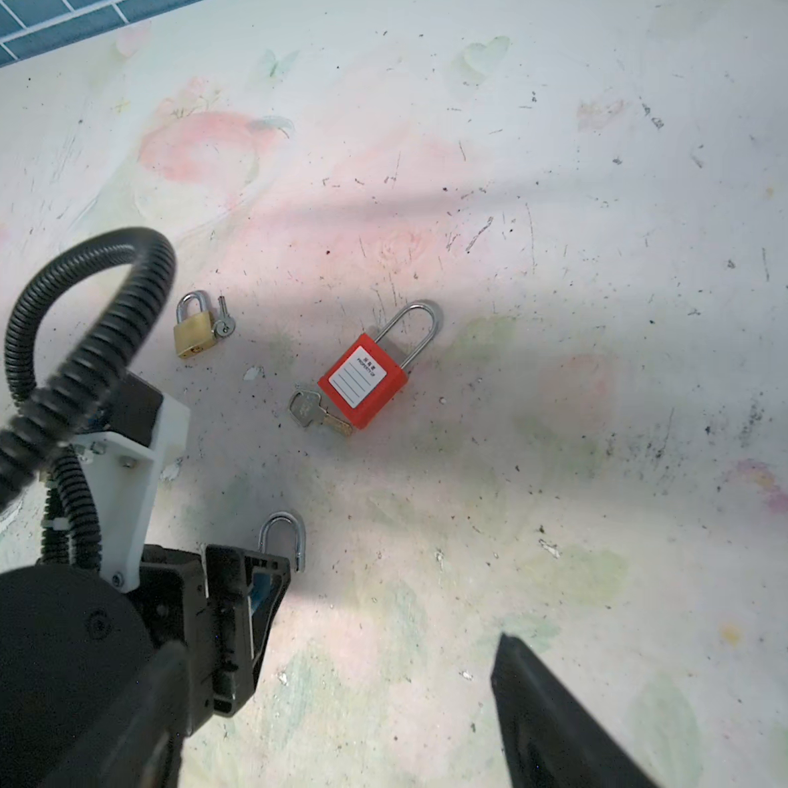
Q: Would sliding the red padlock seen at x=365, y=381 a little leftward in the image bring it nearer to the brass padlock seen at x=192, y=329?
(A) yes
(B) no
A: A
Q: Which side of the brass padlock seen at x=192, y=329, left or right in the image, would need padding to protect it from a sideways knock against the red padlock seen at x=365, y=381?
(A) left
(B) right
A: B
